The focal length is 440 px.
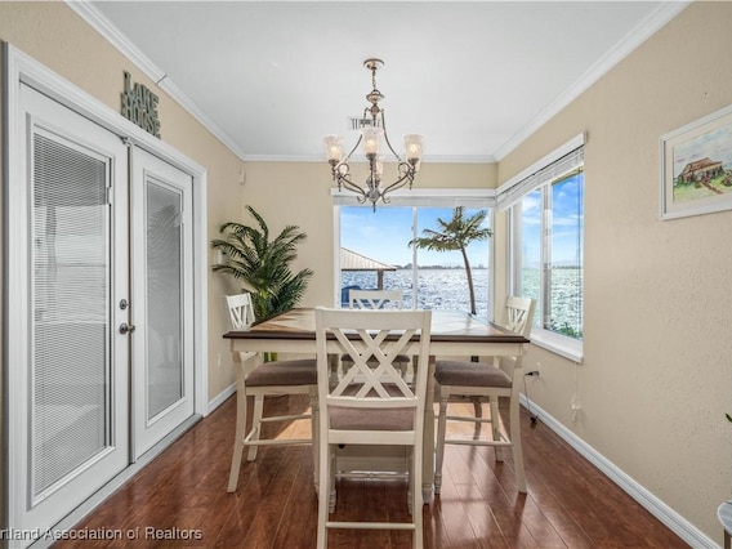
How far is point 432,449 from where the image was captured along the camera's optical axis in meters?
2.18

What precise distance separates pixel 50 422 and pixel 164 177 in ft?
5.65

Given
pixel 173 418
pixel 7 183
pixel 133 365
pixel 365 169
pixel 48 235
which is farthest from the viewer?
pixel 365 169

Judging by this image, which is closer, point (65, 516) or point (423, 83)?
point (65, 516)

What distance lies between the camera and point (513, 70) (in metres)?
2.75

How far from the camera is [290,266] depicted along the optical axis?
16.0 ft

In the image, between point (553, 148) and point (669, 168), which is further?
point (553, 148)

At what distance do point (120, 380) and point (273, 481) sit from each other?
1.05 m

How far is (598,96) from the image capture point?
269 cm

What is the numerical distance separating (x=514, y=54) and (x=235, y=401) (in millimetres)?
3617

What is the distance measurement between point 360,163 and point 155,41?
257 centimetres

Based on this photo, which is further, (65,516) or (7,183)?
(65,516)

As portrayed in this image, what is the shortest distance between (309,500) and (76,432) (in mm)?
1220

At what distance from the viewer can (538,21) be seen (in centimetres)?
220

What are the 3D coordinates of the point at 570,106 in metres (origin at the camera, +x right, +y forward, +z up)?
(1.45, 3.08, 1.20)

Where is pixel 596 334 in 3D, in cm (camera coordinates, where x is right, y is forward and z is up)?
(145, 273, -38)

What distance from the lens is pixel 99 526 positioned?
6.87ft

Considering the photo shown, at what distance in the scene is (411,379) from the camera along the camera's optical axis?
4086mm

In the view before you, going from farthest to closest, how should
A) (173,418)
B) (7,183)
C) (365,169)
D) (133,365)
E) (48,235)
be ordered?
(365,169) > (173,418) > (133,365) > (48,235) > (7,183)

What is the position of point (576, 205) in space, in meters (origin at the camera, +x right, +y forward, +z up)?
(1.59, 3.26, 0.52)

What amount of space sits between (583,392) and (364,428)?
5.71 feet

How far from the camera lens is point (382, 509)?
220 centimetres

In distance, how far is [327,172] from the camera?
15.9 feet
